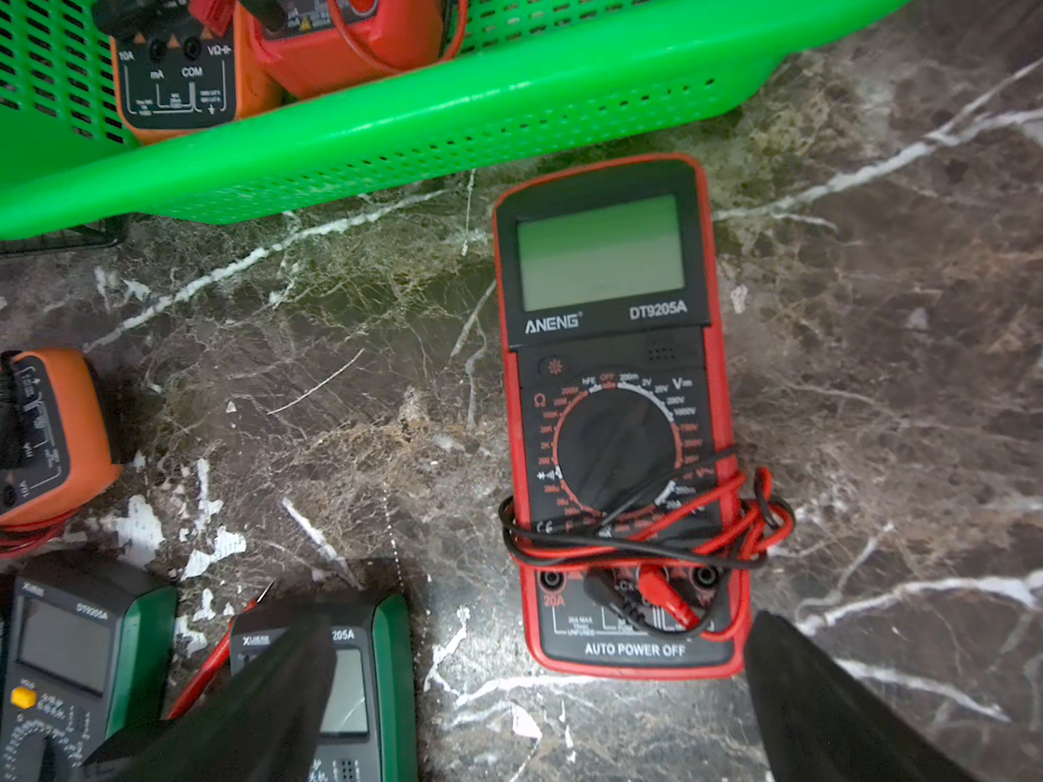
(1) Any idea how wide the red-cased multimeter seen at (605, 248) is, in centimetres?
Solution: 8 centimetres
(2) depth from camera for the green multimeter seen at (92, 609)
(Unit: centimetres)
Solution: 23 centimetres
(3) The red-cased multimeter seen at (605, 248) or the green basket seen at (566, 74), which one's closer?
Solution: the green basket
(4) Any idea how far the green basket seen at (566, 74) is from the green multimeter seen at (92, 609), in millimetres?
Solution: 324 millimetres
